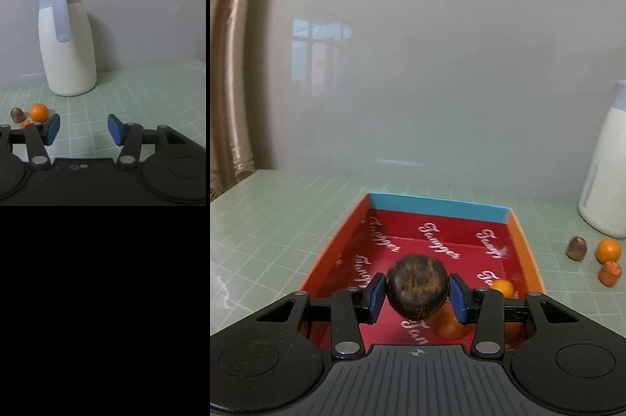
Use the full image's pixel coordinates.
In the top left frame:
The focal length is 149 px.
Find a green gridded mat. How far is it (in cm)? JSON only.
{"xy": [147, 98], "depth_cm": 31.4}
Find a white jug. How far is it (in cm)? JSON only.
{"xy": [66, 46], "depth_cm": 30.3}
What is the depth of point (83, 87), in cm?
35.7
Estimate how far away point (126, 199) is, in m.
0.036
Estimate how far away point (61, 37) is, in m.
0.249
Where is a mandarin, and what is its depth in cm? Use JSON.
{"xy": [38, 112], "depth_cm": 27.2}
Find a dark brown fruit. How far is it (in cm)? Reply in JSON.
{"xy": [18, 115], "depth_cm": 28.4}
